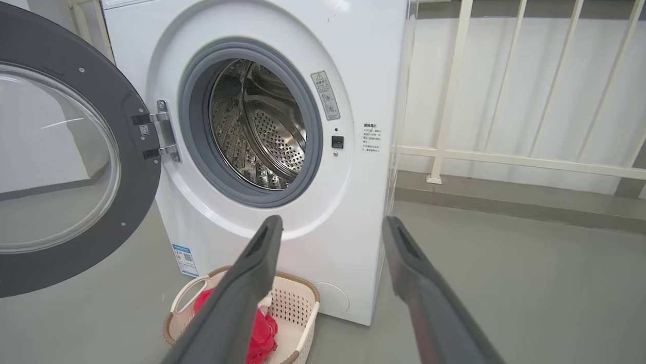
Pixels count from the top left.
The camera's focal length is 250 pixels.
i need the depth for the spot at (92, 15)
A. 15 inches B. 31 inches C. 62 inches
C. 62 inches
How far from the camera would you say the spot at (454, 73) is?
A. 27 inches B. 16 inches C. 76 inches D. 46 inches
D. 46 inches
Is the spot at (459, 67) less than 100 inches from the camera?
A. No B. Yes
B. Yes
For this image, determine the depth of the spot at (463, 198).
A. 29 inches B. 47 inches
B. 47 inches
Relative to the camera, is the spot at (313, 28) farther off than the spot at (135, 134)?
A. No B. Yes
A. No
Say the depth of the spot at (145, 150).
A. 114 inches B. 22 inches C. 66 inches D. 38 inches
B. 22 inches
